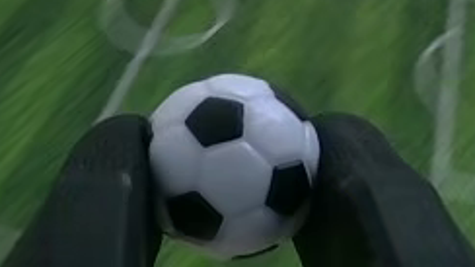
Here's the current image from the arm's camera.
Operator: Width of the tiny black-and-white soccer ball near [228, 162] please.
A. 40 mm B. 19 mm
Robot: B
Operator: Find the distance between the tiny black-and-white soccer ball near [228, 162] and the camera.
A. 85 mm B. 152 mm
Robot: A
